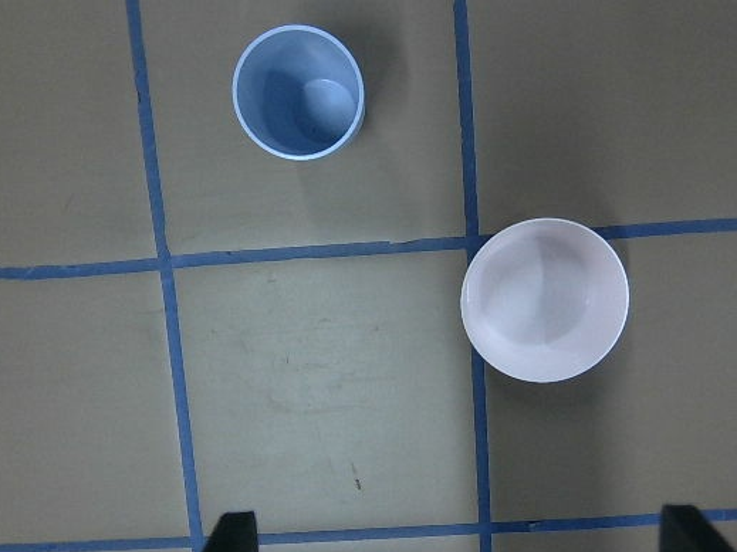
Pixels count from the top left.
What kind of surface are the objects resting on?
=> A greyish-tan surface with blue grid lines.
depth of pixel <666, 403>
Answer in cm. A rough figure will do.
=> 49 centimetres
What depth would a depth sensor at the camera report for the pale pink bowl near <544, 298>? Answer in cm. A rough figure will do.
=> 48 centimetres
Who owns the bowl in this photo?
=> Can't tell from the photo.
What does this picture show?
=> A blue cup and a pale pinkish-white bowl sit on a greyish-tan surface marked with a grid of blue lines, with dark gripper tips at the bottom edge.
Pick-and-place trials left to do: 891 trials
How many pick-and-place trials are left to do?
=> There are 891 trials left to do.
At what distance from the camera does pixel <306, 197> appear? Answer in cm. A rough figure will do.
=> 49 centimetres
